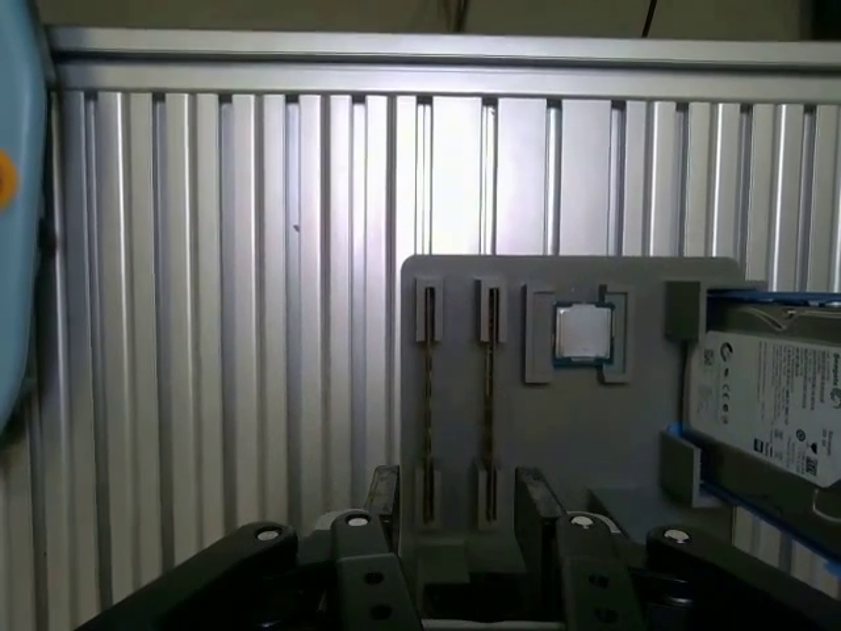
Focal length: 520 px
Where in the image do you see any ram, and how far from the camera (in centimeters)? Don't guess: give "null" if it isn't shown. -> (489, 381), 31.0 cm
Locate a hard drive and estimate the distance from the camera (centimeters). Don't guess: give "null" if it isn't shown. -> (769, 396), 24.0 cm
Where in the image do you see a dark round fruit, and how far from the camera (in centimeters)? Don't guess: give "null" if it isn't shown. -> null
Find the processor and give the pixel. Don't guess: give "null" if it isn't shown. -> (581, 333)
